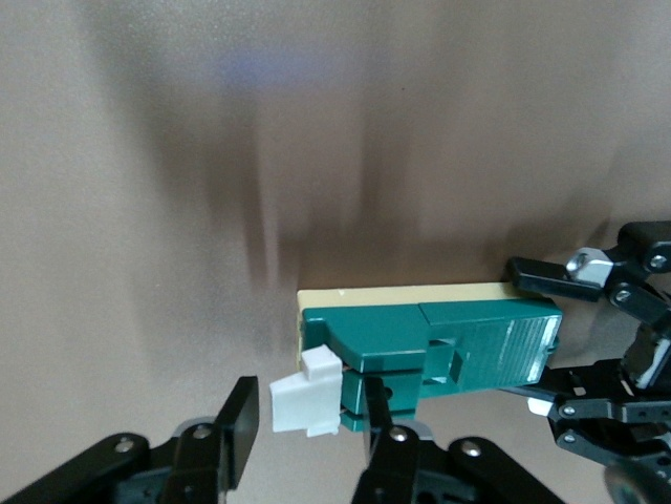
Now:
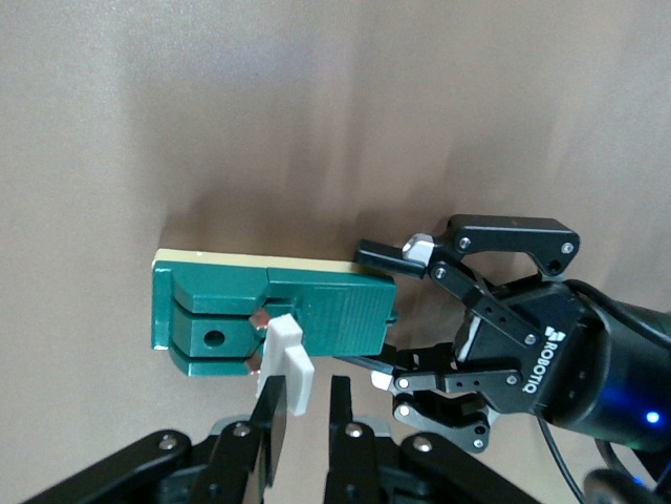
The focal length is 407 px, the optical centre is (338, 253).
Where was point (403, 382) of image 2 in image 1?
[568, 410]
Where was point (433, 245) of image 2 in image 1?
[612, 263]
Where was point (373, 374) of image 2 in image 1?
[531, 401]
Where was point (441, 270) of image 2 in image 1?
[625, 293]
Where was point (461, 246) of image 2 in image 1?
[653, 264]
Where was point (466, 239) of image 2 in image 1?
[659, 257]
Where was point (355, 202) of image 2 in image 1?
[505, 217]
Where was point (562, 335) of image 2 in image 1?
out of view
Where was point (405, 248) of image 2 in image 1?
[570, 266]
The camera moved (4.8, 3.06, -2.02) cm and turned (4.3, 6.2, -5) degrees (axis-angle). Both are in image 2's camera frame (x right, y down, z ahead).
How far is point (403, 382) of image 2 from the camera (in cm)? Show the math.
Match in image 1: (568, 410)
Lens distortion: small
With the camera's turn undone = (568, 410) rotated by (-4.3, -6.2, 5) degrees = (504, 454)
Disparity in x = 504 - 403 = 101 px
Pixels from centre = 504 - 338 = 166 px
Depth = (focal length * move right - pixels from centre * move ahead) / disparity = (407 * 4.8 - 166 * (-2.02)) / 101 = (1953.6 - (-335.32)) / 101 = 2288.92 / 101 = 22.7 cm
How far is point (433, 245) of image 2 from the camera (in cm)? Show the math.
Match in image 1: (612, 263)
Lens distortion: small
With the camera's turn undone = (612, 263) rotated by (-4.3, -6.2, 5) degrees = (551, 313)
Disparity in x = 551 - 433 = 118 px
Pixels from centre = 551 - 338 = 213 px
Depth = (focal length * move right - pixels from centre * move ahead) / disparity = (407 * 4.8 - 213 * (-2.02)) / 118 = (1953.6 - (-430.26)) / 118 = 2383.86 / 118 = 20.2 cm
